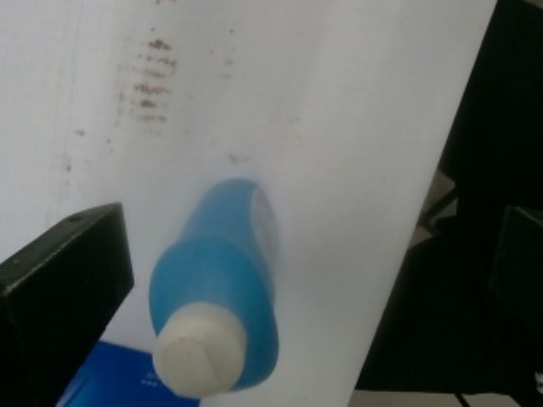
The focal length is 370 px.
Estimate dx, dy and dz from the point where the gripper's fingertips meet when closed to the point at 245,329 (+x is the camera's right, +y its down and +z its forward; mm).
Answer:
(-20, 41, 27)

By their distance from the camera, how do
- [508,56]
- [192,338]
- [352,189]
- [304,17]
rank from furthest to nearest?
1. [508,56]
2. [352,189]
3. [304,17]
4. [192,338]

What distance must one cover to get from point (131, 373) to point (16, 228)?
160mm

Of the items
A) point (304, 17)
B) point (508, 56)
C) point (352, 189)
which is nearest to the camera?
point (304, 17)

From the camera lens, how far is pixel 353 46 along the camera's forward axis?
0.922ft

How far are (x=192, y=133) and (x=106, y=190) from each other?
3.49 inches

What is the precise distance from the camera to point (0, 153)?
0.302m

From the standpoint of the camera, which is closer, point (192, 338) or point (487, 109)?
point (192, 338)

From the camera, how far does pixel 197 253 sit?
15.4 cm

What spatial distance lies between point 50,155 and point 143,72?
104mm

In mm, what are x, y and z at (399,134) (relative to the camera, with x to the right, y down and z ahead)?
(103, -55, 296)

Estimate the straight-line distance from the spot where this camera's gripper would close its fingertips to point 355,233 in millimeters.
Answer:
210

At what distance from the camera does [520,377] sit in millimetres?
415

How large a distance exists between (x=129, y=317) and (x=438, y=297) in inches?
13.11

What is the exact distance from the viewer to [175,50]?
283 mm

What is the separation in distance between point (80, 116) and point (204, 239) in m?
0.203

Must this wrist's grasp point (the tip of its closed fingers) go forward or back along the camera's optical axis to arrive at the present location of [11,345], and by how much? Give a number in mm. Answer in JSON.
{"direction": "back", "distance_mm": 52}

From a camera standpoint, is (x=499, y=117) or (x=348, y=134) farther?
(x=499, y=117)

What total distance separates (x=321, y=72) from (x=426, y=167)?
0.115 metres

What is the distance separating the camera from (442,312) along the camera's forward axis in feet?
1.385

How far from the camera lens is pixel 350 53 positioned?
282 millimetres

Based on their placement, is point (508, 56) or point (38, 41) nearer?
point (38, 41)

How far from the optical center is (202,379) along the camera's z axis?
0.404 ft

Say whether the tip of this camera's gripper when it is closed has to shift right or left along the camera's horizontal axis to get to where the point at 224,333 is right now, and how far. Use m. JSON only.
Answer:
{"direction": "left", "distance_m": 0.026}

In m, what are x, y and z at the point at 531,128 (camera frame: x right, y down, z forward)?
(0.283, -0.082, 0.395)

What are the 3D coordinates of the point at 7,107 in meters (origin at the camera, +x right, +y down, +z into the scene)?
(-0.211, -0.077, 0.294)

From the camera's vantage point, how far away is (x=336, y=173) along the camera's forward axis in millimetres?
303
